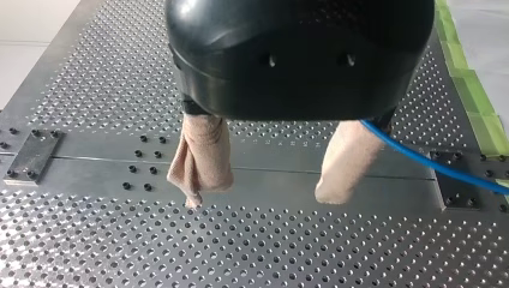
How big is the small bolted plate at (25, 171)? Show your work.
Physical size ≈ 9.8 cm
Edges: (18, 183), (50, 131)
Size in the image = √((50 - 18)² + (183 - 131)²) = 61 px
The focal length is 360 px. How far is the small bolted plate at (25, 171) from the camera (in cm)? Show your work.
Distance = focal length · physical size / size in the image = 360 · 9.8 / 61 = 57.8 cm
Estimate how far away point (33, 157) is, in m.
0.550
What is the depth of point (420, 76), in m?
0.683
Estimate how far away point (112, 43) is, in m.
0.738
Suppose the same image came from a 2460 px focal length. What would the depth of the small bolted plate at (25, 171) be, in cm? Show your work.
Distance = focal length · physical size / size in the image = 2460 · 9.8 / 61 = 395.2 cm
